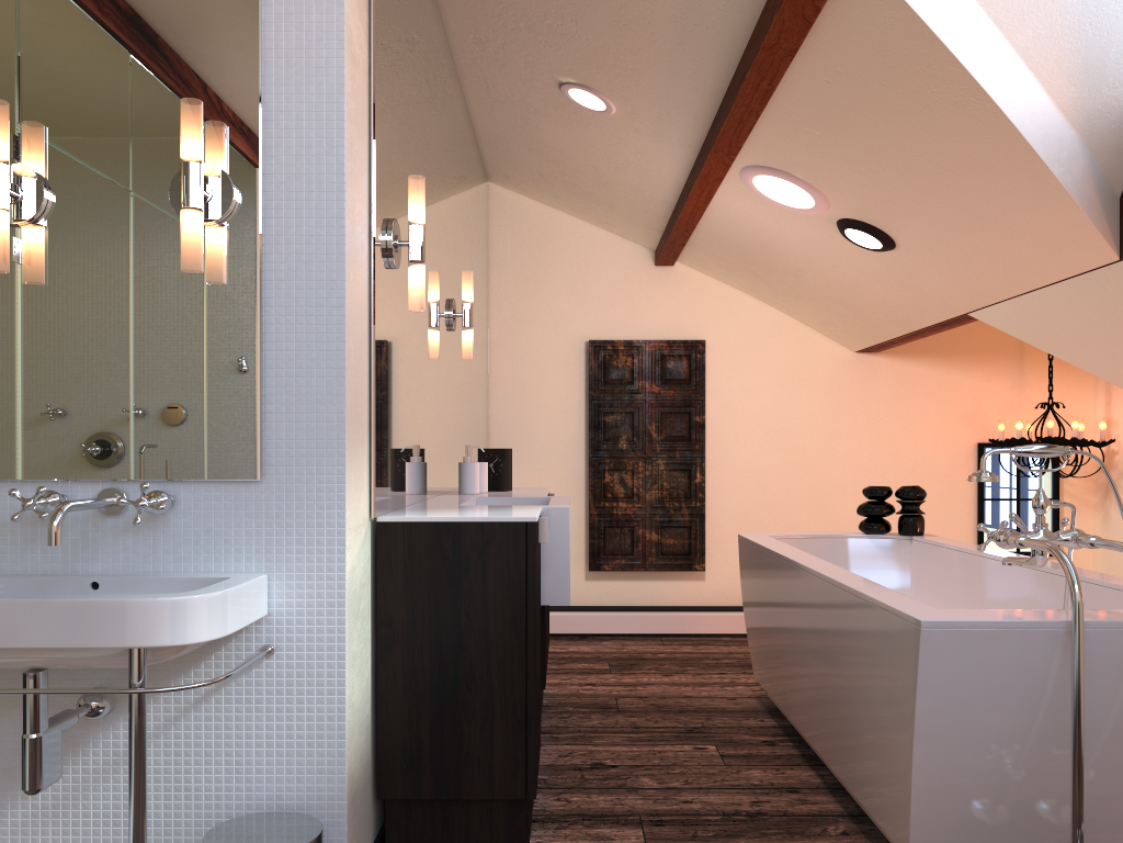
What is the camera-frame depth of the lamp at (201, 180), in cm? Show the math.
Edges: (202, 107), (181, 270)
Actual span parallel to the image plane ≈ 32.2 cm
Apparent span = √((202 - 181)² + (270 - 107)²) = 164 px
Focal length ≈ 970 px
Distance from the camera = focal length × actual span / apparent span = 970 × 32.2 / 164 = 190.5 cm
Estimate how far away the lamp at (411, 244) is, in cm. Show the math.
Edges: (410, 175), (411, 311)
Actual span parallel to the image plane ≈ 33.5 cm
Apparent span = √((411 - 410)² + (311 - 175)²) = 136 px
Distance from the camera = focal length × actual span / apparent span = 970 × 33.5 / 136 = 238.9 cm
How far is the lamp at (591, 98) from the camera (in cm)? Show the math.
Edges: (560, 85), (615, 110)
Actual span parallel to the image plane ≈ 22.4 cm
Apparent span = √((615 - 560)² + (110 - 85)²) = 60 px
Distance from the camera = focal length × actual span / apparent span = 970 × 22.4 / 60 = 362.1 cm
